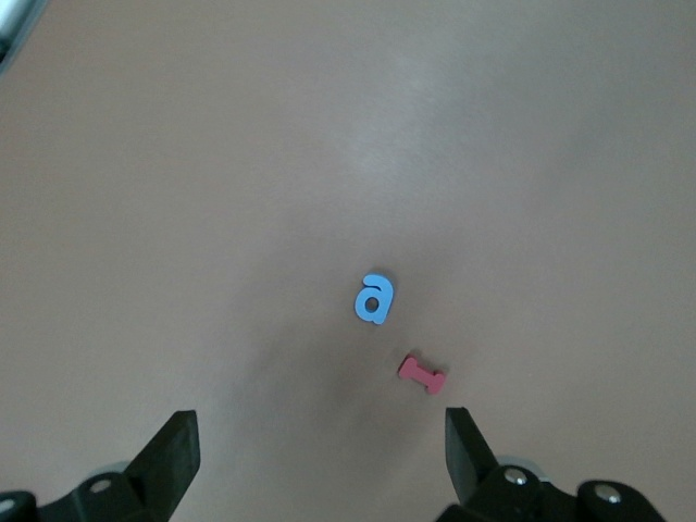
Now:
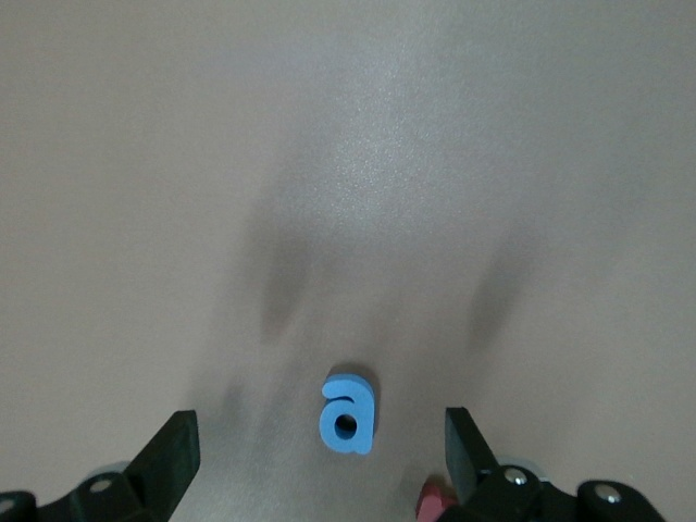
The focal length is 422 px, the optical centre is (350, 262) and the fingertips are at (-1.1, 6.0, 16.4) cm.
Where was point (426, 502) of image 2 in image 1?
[407, 362]
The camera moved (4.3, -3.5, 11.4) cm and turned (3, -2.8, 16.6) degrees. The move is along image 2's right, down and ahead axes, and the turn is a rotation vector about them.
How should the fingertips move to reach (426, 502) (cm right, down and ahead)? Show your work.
Same point in image 1: (407, 362)
Lens distortion: small
Without the rotation = (407, 362) rotated by (-3, 2.8, -16.6) degrees = (459, 362)
Shift in y = 362 - 502 = -140 px
Pixels from centre = 362 - 262 = 100 px
Depth = (focal length · move down - pixels from centre · move ahead) / shift = (422 · (-3.5) - 100 · 11.4) / (-140) = (-1477 - 1140) / (-140) = -2617 / (-140) = 18.7 cm
Right of the camera ≈ 3.4 cm
Down from the camera ≈ 10.8 cm
From the fingertips = (right, down, depth) - fingertips = (3.4, 10.8, 18.7) - (-1.1, 6.0, 16.4) = (4.5, 4.8, 2.3) cm
Would the fingertips close on that exact spot? no
